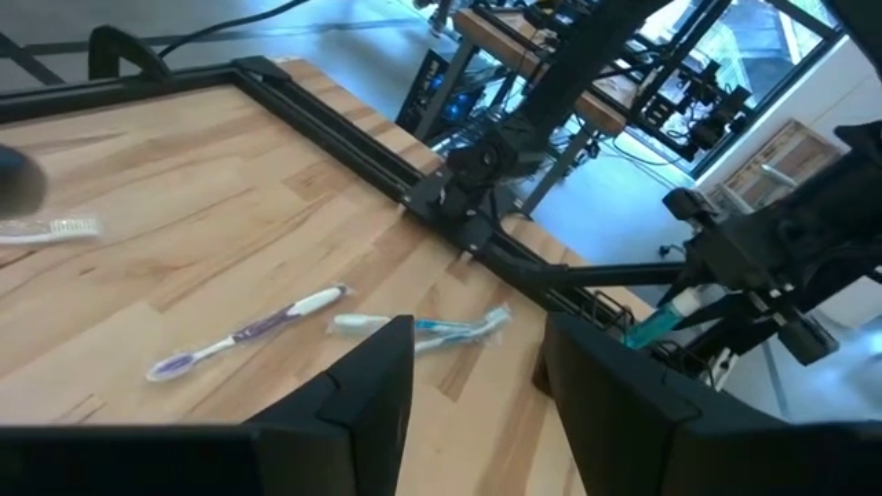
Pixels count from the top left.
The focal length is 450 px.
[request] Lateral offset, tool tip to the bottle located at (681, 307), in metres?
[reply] My estimate is 0.217 m to the right.
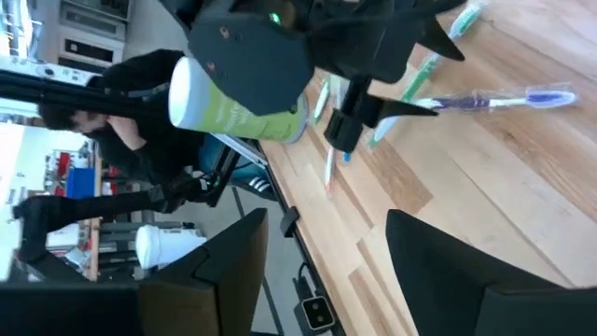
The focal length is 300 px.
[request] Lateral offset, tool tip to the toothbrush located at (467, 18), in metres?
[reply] My estimate is 0.171 m to the right.
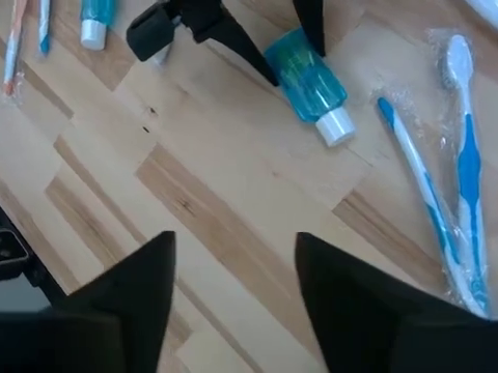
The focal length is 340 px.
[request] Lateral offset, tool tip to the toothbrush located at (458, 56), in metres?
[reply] My estimate is 0.153 m to the right.
